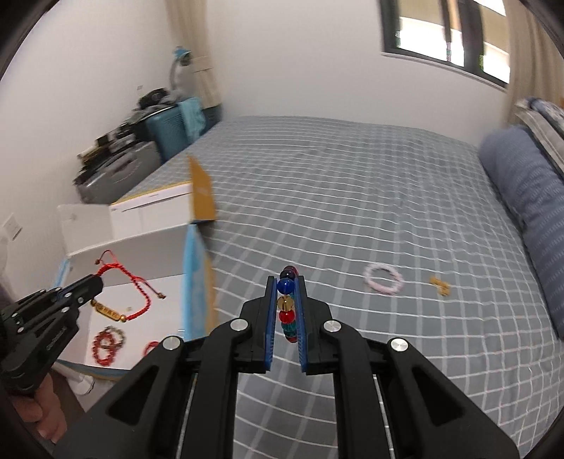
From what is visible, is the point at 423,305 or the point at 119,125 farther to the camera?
the point at 119,125

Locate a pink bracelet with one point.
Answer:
(384, 282)

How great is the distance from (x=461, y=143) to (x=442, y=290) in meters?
0.908

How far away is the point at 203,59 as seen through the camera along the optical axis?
2.981 ft

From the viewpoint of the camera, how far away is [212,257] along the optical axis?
1.416 ft

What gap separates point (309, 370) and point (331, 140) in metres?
0.940

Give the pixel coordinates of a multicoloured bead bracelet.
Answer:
(286, 304)

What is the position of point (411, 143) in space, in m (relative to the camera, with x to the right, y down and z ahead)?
(0.538, -0.379, 0.783)

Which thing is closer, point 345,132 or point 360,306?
point 360,306

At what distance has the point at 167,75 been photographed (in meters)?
0.971

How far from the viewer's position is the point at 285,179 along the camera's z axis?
0.687 metres

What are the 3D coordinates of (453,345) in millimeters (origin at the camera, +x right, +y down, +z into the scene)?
(269, 188, 239)

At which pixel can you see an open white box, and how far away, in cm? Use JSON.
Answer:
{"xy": [148, 247], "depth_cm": 33.4}

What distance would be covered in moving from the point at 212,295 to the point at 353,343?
333 millimetres

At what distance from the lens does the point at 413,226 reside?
1.567ft

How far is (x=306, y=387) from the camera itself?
23.8 cm

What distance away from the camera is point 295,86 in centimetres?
97.5

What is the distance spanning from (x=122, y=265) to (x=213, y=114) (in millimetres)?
1180

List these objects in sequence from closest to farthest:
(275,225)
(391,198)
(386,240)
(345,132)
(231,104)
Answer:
1. (386,240)
2. (275,225)
3. (391,198)
4. (345,132)
5. (231,104)

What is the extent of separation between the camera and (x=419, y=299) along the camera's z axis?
1.046 feet
